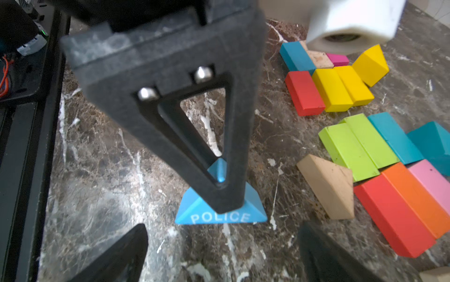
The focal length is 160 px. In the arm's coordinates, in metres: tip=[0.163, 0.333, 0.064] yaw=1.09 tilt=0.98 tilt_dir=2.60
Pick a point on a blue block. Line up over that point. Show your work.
Blue block: at (196, 213)
Going straight down, the gripper lands at: (220, 231)
Offset right in the picture ~ -0.018 m
Offset up in the picture ~ 0.009 m
Picture right, in the arm's axes = (cos(yaw), sin(yaw)) = (cos(1.09), sin(1.09)) = (0.462, 0.887)
Picture up, in the arm's axes = (-sin(yaw), cos(yaw)) = (-0.887, 0.462)
Move = offset right * picture right + offset up * picture up = -0.018 * (0.462, 0.887) + 0.009 * (-0.887, 0.462) = (-0.016, -0.012) m
New position = tip + move = (0.163, 0.333) + (-0.016, -0.012) = (0.147, 0.321) m
Length of the move = sqrt((-0.016)**2 + (-0.012)**2) = 0.02000 m
Already lined up (within 0.02 m)? 0.02000 >= 0.02, so no
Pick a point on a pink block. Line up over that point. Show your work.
Pink block: at (339, 60)
Going straight down, the gripper lands at: (220, 231)
Offset right in the picture ~ 0.177 m
Offset up in the picture ~ 0.214 m
Picture right, in the arm's axes = (cos(yaw), sin(yaw)) = (cos(1.09), sin(1.09)) = (0.462, 0.887)
Picture up, in the arm's axes = (-sin(yaw), cos(yaw)) = (-0.887, 0.462)
Move = offset right * picture right + offset up * picture up = 0.177 * (0.462, 0.887) + 0.214 * (-0.887, 0.462) = (-0.108, 0.256) m
New position = tip + move = (0.163, 0.333) + (-0.108, 0.256) = (0.055, 0.589) m
Length of the move = sqrt((-0.108)**2 + 0.256**2) = 0.278 m
Already lined up (within 0.02 m)? 0.278 >= 0.02, so no
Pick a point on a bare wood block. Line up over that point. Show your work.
Bare wood block: at (328, 178)
Going straight down, the gripper lands at: (220, 231)
Offset right in the picture ~ 0.094 m
Offset up in the picture ~ 0.039 m
Picture right, in the arm's axes = (cos(yaw), sin(yaw)) = (cos(1.09), sin(1.09)) = (0.462, 0.887)
Picture up, in the arm's axes = (-sin(yaw), cos(yaw)) = (-0.887, 0.462)
Move = offset right * picture right + offset up * picture up = 0.094 * (0.462, 0.887) + 0.039 * (-0.887, 0.462) = (0.009, 0.101) m
New position = tip + move = (0.163, 0.333) + (0.009, 0.101) = (0.172, 0.434) m
Length of the move = sqrt(0.009**2 + 0.101**2) = 0.101 m
Already lined up (within 0.02 m)? 0.101 >= 0.02, so no
